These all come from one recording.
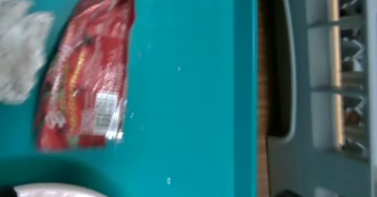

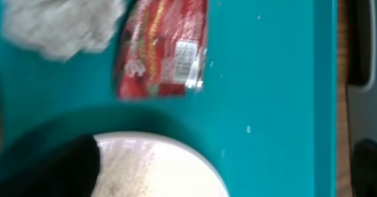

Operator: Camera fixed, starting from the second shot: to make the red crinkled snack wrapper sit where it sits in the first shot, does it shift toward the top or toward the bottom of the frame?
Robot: toward the bottom
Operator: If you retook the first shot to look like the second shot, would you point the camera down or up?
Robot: down
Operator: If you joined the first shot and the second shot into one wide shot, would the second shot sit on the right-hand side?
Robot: no
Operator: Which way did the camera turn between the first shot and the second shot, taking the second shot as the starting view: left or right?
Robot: right
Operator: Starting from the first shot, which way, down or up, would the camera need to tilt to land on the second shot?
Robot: down
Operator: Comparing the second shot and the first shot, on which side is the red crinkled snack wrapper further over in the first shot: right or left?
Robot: left
